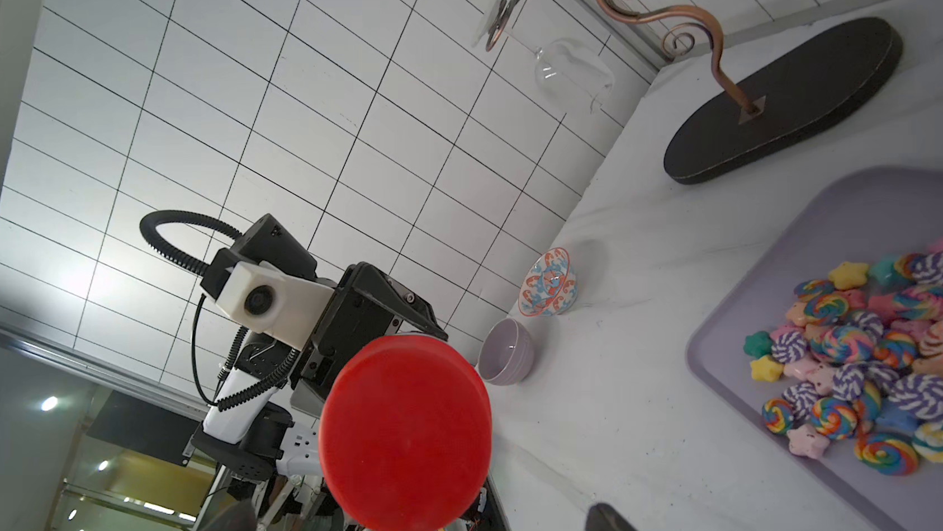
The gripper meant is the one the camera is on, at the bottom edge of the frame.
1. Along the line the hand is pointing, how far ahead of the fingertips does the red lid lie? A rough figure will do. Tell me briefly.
0.04 meters from the fingertips.
